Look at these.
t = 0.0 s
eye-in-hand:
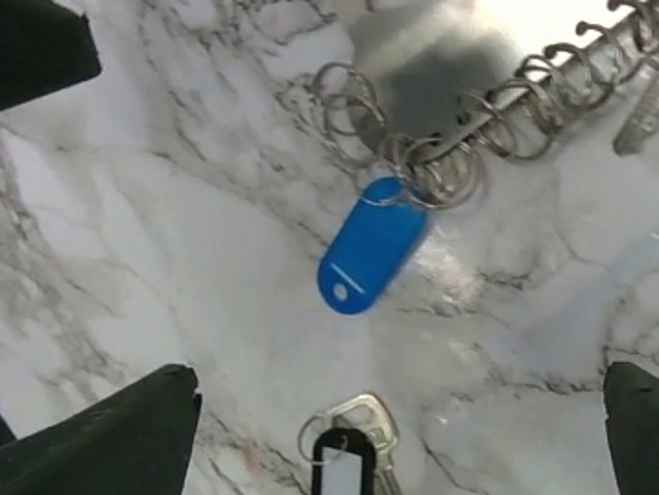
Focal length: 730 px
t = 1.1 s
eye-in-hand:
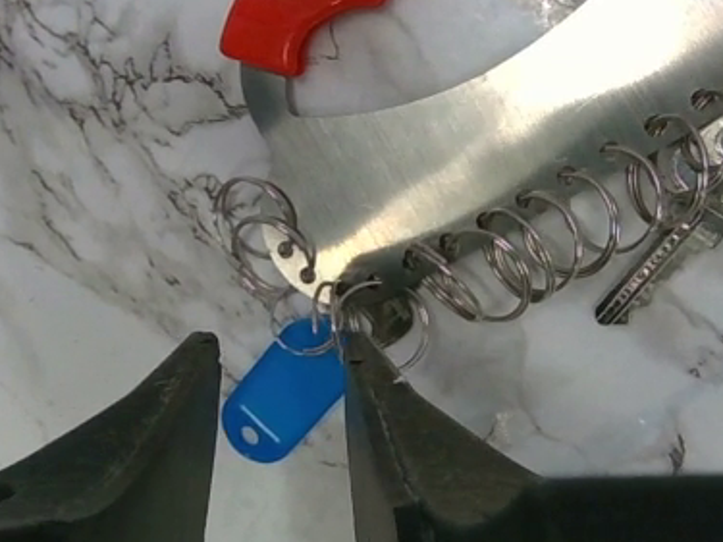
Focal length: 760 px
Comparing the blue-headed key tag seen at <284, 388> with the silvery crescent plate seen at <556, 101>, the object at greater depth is the blue-headed key tag.
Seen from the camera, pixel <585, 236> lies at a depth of 172 mm.
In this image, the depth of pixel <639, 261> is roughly 169 mm.
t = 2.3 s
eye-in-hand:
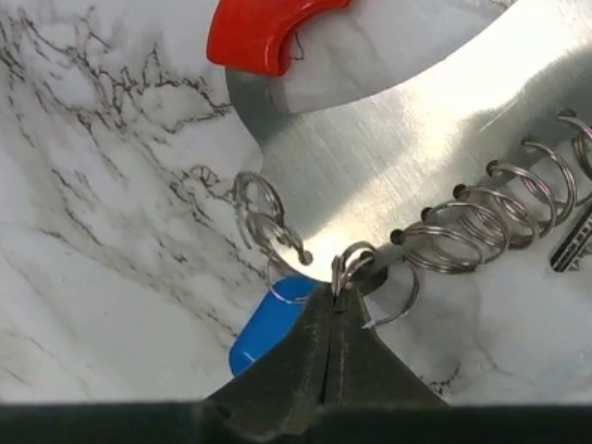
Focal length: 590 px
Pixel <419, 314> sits 165 mm from the camera.
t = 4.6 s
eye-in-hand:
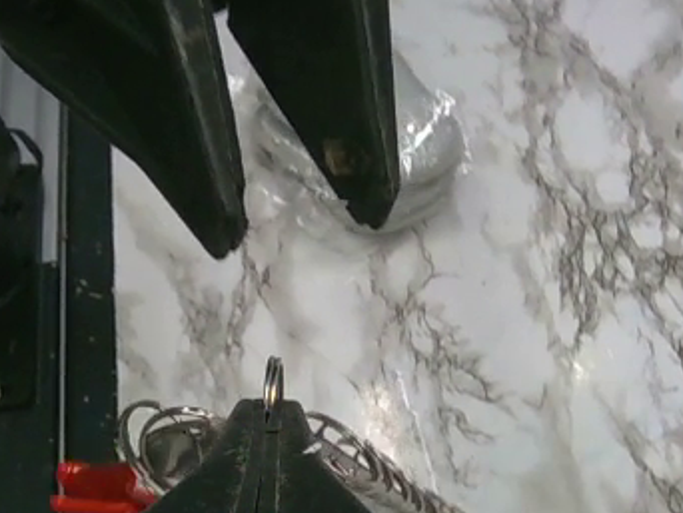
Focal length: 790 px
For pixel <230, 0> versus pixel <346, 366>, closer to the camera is pixel <230, 0>.
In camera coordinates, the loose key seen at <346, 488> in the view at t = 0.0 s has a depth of 234 mm.
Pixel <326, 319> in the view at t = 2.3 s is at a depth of 118 mm.
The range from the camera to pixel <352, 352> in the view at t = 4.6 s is 489 mm.
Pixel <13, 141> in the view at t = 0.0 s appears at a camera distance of 317 mm.
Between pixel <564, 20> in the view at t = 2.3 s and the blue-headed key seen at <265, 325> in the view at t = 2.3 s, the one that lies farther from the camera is the blue-headed key seen at <265, 325> in the view at t = 2.3 s.
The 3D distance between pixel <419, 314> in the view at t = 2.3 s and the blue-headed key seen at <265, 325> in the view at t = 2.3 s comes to 46 mm.
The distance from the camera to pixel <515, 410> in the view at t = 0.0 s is 207 mm.
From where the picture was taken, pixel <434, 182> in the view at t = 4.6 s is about 518 mm away.
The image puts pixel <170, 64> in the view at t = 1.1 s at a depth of 195 mm.
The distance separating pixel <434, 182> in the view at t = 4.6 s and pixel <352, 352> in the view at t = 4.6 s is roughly 123 mm.
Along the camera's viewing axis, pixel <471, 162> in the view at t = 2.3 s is 145 mm out.
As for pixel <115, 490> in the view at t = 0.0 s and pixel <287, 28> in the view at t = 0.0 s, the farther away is pixel <287, 28> in the view at t = 0.0 s.
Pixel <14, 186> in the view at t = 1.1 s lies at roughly 217 mm from the camera.
